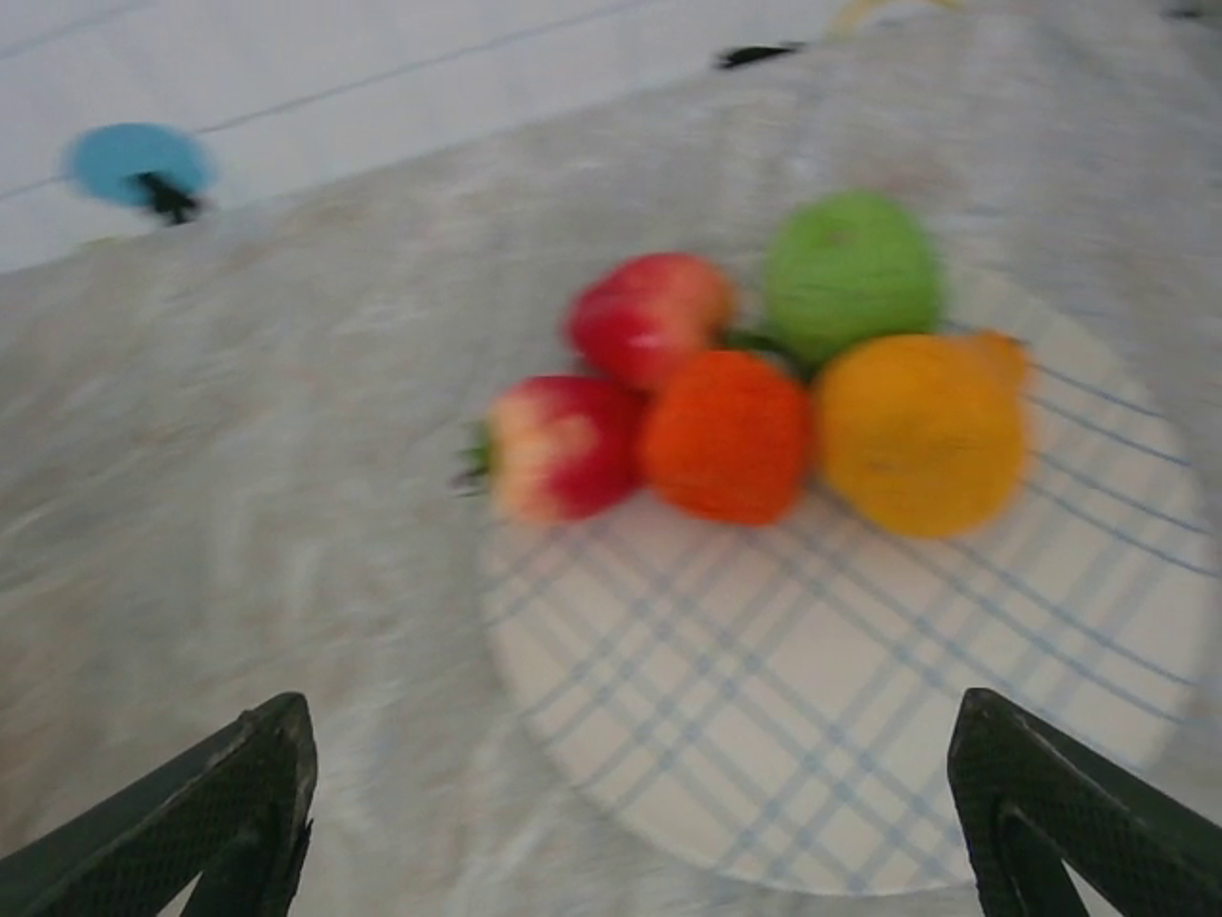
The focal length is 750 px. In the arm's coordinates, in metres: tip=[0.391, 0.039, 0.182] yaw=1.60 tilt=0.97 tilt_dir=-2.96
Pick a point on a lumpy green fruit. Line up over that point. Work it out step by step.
Lumpy green fruit: pixel (850, 266)
Going straight down, the gripper lands at: (748, 813)
Gap right in the image: about 0.054 m
Gap up in the image: about 0.166 m
Image right, in the arm's axes = (cos(yaw), sin(yaw)) = (cos(1.60), sin(1.60)) = (-0.029, 1.000)
Image up, in the arm's axes = (-sin(yaw), cos(yaw)) = (-1.000, -0.029)
Move = gap right * image right + gap up * image up = 0.054 * (-0.029, 1.000) + 0.166 * (-1.000, -0.029) = (-0.168, 0.049) m
Target = tip + move = (0.391, 0.039) + (-0.168, 0.049) = (0.223, 0.088) m
Length of the move = sqrt((-0.168)^2 + 0.049^2) = 0.175 m
Lined up before the move (within 0.02 m)? 0.175 >= 0.02, so no
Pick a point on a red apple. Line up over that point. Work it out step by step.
Red apple: pixel (652, 314)
Going straight down, the gripper lands at: (748, 813)
Gap right in the image: about -0.018 m
Gap up in the image: about 0.171 m
Image right, in the arm's axes = (cos(yaw), sin(yaw)) = (cos(1.60), sin(1.60)) = (-0.029, 1.000)
Image up, in the arm's axes = (-sin(yaw), cos(yaw)) = (-1.000, -0.029)
Move = gap right * image right + gap up * image up = -0.018 * (-0.029, 1.000) + 0.171 * (-1.000, -0.029) = (-0.170, -0.023) m
Target = tip + move = (0.391, 0.039) + (-0.170, -0.023) = (0.221, 0.016) m
Length of the move = sqrt((-0.170)^2 + (-0.023)^2) = 0.172 m
Lined up before the move (within 0.02 m)? 0.172 >= 0.02, so no
